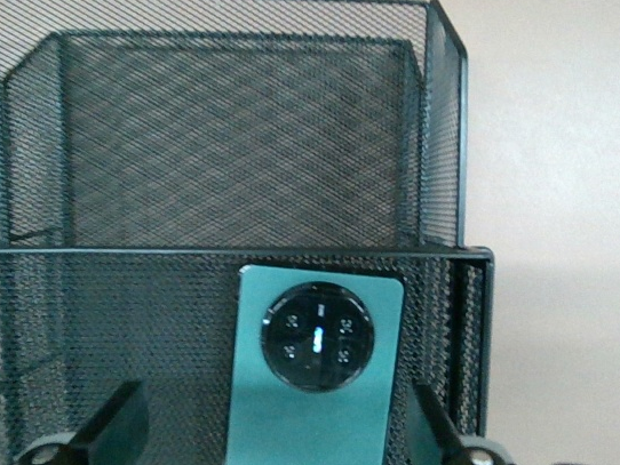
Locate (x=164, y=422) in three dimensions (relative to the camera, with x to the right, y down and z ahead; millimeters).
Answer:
(-106, 138, 320)

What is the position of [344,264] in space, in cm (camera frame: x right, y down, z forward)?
(1.4, 1.3, 18.4)

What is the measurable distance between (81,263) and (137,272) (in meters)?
0.04

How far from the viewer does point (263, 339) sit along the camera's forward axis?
184 millimetres

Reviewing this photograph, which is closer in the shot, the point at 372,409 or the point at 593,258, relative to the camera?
the point at 372,409

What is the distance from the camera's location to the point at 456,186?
0.645 ft

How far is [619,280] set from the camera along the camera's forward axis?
13.12 inches

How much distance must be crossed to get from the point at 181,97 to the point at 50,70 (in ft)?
0.28

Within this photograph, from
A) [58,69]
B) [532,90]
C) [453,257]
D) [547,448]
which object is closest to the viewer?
[453,257]

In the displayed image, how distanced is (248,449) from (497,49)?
0.31 metres

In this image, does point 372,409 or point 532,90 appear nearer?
point 372,409

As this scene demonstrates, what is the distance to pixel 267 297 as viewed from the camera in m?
0.18

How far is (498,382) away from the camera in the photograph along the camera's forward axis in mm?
336

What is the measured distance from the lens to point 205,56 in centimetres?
30.6

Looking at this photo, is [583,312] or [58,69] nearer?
[58,69]

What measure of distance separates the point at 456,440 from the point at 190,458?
0.27 metres

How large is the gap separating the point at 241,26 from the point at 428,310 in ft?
0.71

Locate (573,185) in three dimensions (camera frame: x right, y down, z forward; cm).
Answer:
(19.6, -3.5, 32.7)

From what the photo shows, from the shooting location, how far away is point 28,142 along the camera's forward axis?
0.884 feet

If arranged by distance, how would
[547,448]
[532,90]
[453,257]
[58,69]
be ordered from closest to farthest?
[453,257] → [58,69] → [532,90] → [547,448]

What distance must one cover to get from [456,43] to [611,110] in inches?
7.90

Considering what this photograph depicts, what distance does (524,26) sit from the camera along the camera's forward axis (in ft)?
1.04

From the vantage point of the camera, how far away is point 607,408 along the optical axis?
0.34 m
